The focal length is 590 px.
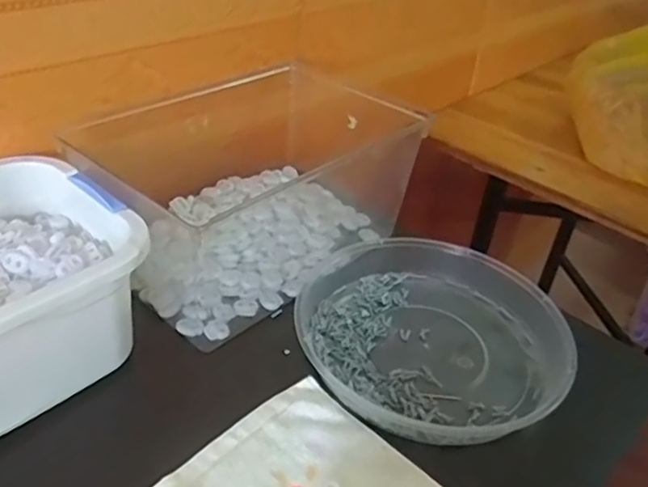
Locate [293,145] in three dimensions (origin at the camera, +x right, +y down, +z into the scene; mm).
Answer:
(-38, -124, 749)

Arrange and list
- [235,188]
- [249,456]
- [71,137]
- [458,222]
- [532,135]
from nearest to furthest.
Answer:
1. [249,456]
2. [71,137]
3. [235,188]
4. [532,135]
5. [458,222]

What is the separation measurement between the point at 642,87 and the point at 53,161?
833 mm

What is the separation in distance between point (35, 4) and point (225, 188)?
25.9 centimetres

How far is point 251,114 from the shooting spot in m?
0.717

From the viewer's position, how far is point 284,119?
0.732 meters

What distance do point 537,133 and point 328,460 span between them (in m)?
0.784

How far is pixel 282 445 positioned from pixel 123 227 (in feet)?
0.662

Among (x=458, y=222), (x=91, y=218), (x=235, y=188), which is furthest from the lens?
(x=458, y=222)

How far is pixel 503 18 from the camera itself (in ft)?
4.130

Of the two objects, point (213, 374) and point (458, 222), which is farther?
point (458, 222)

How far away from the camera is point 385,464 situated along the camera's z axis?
0.426 m

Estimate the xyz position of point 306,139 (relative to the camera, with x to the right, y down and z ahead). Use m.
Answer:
(-0.022, -0.130, 0.742)

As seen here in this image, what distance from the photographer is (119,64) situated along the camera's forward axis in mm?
547

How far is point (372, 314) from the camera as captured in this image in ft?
1.829

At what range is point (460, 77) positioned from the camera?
3.659 ft

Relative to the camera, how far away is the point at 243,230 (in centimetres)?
62.2

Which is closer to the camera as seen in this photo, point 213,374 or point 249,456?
point 249,456

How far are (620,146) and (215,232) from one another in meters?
0.614

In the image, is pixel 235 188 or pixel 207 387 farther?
pixel 235 188

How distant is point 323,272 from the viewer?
23.71 inches

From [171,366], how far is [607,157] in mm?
712

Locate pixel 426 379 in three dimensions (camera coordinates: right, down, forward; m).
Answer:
(0.086, 0.114, 0.499)
